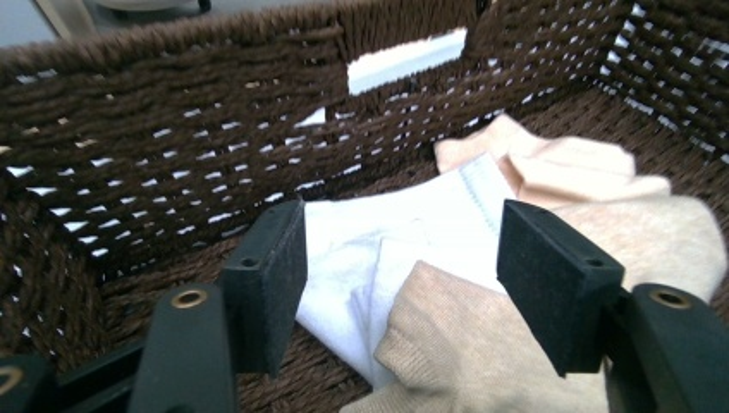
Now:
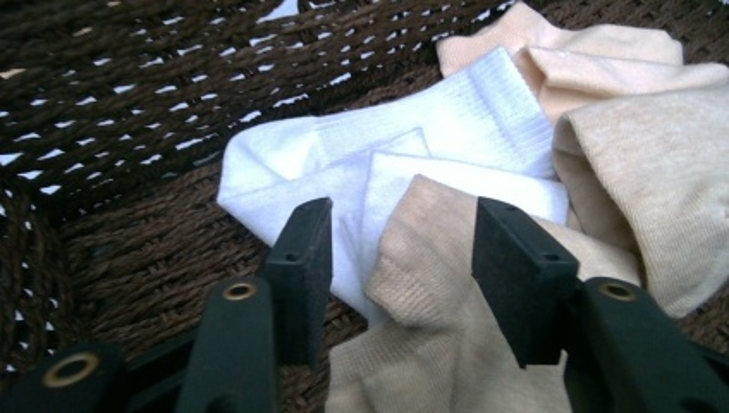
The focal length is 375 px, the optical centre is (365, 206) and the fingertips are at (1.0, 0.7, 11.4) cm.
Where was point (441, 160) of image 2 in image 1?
[438, 248]
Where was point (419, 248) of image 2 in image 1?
[420, 321]
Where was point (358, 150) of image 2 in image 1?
[367, 233]
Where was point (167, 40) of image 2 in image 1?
[223, 140]
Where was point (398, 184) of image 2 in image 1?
[403, 267]
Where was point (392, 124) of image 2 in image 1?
[397, 211]
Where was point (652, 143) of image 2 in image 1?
[606, 242]
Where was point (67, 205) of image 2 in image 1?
[110, 267]
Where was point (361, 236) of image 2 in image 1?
[370, 309]
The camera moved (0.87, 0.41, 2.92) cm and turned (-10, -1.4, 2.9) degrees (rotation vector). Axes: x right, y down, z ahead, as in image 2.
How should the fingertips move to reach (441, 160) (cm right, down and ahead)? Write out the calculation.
Same point in image 1: (438, 248)
Lens distortion: small
Corrected for the turn = (438, 248) rotated by (10, 1.4, -2.9) degrees = (448, 178)
Disparity in y = 178 - 160 = 18 px
Pixels from centre = 178 - 206 = -28 px
Depth = (focal length * move down - pixels from centre * move ahead) / disparity = (375 * 0.41 - (-28) * 2.92) / 18 = (153.75 - (-81.76)) / 18 = 235.51 / 18 = 13.1 cm
Right of the camera = (x - centre x) * depth / focal length = (441 - 365) * 13.1 / 375 = 2.7 cm
Down from the camera = (y - centre y) * depth / focal length = (160 - 206) * 13.1 / 375 = -1.6 cm
From the fingertips = (right, down, depth) - fingertips = (2.7, -1.6, 13.1) - (1.0, 0.7, 11.4) = (1.7, -2.3, 1.7) cm
Between the fingers? no
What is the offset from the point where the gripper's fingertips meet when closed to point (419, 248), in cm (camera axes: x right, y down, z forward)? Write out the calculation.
Same point in image 1: (420, 321)
Lens distortion: small
Corrected for the turn = (420, 321) rotated by (10, 1.4, -2.9) degrees = (431, 250)
Disparity in x = 431 - 419 = 12 px
Pixels from centre = 431 - 365 = 66 px
Depth = (focal length * move right - pixels from centre * move ahead) / disparity = (375 * 0.87 - 66 * 2.92) / 12 = (326.25 - 192.72) / 12 = 133.53 / 12 = 11.1 cm
Right of the camera = (x - centre x) * depth / focal length = (419 - 365) * 11.1 / 375 = 1.6 cm
Down from the camera = (y - centre y) * depth / focal length = (248 - 206) * 11.1 / 375 = 1.2 cm
From the fingertips = (right, down, depth) - fingertips = (1.6, 1.2, 11.1) - (1.0, 0.7, 11.4) = (0.6, 0.5, -0.3) cm
Between the fingers? yes
